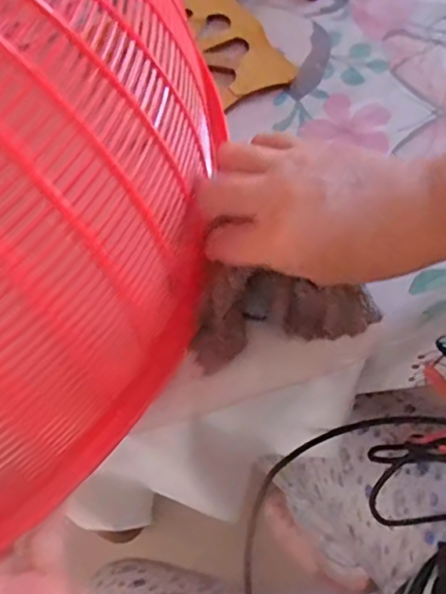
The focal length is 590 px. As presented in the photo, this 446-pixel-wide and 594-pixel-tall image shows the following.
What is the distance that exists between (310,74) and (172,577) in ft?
1.597

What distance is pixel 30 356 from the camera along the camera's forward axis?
0.804 ft

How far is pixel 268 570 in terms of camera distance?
56.2cm

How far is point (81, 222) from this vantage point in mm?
243

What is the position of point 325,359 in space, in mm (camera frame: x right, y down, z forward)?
(63, 38, 360)

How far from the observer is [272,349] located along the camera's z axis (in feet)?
1.166

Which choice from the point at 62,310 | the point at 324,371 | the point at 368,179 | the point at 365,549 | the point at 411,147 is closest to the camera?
the point at 62,310

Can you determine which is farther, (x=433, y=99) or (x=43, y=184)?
(x=433, y=99)

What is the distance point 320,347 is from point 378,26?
28.2 centimetres

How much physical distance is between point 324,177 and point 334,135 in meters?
0.136

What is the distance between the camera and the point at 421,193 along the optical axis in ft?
0.951

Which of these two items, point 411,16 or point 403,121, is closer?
point 403,121

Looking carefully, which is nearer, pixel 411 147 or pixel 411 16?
pixel 411 147

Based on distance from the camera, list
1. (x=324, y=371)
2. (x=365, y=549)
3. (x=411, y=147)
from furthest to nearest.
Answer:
1. (x=365, y=549)
2. (x=411, y=147)
3. (x=324, y=371)

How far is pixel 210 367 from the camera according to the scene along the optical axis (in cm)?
34.8

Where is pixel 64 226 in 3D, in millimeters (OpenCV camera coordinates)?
(-63, -28, 237)

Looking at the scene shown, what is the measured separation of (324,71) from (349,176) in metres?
0.190

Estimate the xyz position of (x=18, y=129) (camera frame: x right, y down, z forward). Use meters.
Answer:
(-0.075, -0.062, 0.219)

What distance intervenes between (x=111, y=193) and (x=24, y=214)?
0.044 m

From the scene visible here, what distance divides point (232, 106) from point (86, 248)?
0.239 metres

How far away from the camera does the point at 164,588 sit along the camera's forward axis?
58.3 centimetres

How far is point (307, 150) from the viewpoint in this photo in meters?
0.317

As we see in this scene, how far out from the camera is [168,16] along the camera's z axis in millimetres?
395
